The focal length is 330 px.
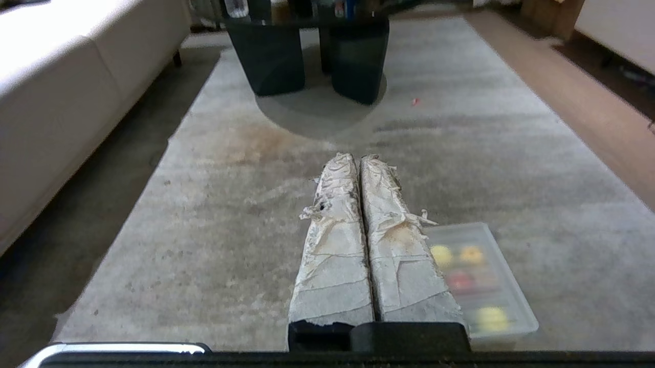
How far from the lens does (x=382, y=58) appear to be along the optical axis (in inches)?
49.09

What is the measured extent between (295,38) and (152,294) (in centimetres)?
105.8

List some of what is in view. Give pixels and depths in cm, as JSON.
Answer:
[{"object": "box", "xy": [516, 327], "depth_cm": 65.9}]

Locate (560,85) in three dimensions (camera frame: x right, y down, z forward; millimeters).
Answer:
(1028, -451, 1461)

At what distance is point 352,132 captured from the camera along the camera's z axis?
129.0cm

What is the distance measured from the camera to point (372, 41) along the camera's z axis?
1.193 m

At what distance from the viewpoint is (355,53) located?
1275 millimetres

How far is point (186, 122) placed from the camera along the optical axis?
1.424 metres

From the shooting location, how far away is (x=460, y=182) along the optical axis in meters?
1.053

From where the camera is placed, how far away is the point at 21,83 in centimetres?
81.8

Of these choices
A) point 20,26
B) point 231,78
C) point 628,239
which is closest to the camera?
point 628,239

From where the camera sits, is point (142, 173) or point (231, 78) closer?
point (142, 173)

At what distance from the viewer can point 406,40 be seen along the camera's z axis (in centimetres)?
193.5

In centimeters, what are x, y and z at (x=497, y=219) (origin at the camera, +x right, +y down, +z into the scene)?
(47.7, 9.3, 93.7)

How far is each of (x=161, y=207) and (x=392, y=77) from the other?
1172mm

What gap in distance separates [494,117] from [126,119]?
5.119 ft

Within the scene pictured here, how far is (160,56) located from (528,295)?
1648 mm
